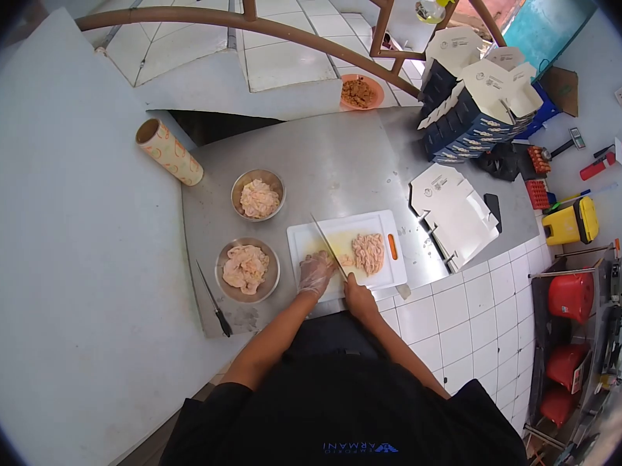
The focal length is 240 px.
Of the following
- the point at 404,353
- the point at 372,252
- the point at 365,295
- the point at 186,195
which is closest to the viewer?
the point at 404,353

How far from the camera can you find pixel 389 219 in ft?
2.489

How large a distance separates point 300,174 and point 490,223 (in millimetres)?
752

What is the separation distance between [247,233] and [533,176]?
2.747m

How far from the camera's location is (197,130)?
1089mm

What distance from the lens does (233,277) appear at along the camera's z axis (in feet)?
2.246

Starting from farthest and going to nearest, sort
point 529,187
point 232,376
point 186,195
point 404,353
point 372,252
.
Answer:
point 529,187 → point 186,195 → point 372,252 → point 404,353 → point 232,376

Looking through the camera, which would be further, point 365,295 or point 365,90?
point 365,90

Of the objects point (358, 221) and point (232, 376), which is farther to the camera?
point (358, 221)

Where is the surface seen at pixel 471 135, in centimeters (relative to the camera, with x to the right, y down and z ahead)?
(52.6, -32.4, 60.4)

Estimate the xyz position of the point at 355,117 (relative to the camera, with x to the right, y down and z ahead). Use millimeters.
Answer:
(176, -467, 869)

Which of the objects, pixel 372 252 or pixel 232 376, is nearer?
pixel 232 376

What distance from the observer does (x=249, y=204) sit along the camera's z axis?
73.0 cm

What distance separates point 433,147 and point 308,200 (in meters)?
0.492

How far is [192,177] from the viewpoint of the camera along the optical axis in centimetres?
74.7

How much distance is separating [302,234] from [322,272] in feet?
0.520

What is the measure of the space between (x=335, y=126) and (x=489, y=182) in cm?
71.5

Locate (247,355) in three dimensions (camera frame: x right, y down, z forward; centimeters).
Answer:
(-12.1, 23.2, 40.0)

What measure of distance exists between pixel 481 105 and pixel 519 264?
1759 millimetres

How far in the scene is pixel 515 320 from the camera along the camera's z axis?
142.9 cm

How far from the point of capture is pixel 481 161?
783 millimetres

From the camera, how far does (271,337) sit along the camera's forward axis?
45.3 cm

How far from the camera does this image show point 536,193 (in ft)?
5.187
